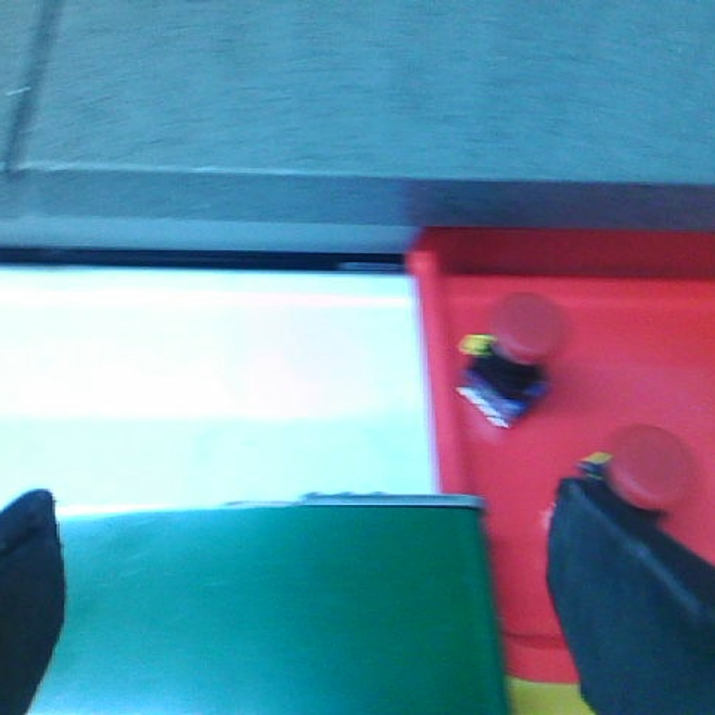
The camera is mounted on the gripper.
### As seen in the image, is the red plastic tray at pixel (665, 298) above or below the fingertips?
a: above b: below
a

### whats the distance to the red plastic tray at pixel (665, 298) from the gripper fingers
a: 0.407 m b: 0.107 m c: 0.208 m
a

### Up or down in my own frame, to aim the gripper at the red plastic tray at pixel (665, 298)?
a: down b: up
a

